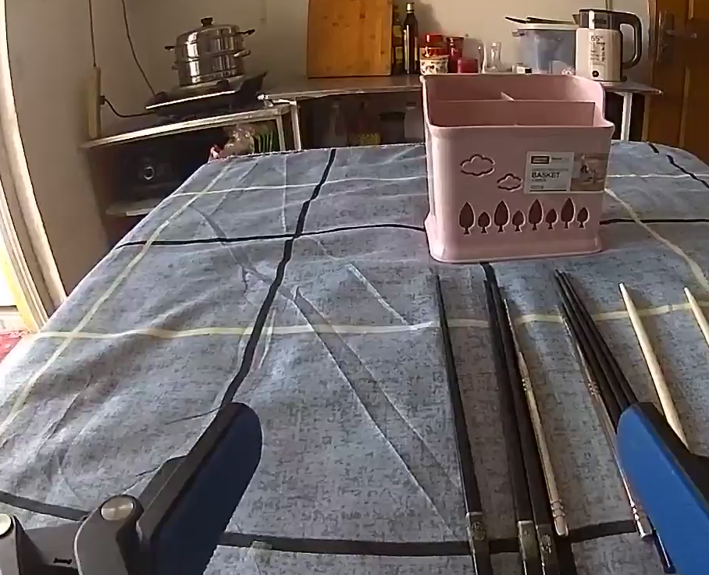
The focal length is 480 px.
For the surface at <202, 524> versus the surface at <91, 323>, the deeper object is the surface at <91, 323>.
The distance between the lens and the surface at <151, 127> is 1.35 m.
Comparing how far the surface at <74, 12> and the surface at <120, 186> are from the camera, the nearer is the surface at <74, 12>.
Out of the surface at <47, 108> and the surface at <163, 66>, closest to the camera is the surface at <47, 108>.
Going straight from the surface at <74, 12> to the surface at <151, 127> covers 0.52 m.
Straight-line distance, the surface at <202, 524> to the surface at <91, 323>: 0.33 m.
